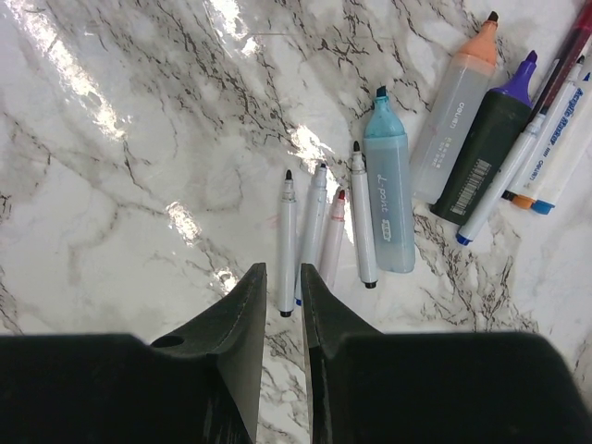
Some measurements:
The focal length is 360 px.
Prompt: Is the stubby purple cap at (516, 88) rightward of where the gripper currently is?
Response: yes

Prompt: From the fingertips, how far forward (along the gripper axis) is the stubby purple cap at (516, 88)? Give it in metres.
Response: Measured along the approach axis, the fingertips are short of the stubby purple cap at (516, 88) by 0.097 metres.

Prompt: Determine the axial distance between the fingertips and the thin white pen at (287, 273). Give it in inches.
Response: The approach-axis offset between the TCP and the thin white pen at (287, 273) is 1.5 inches.

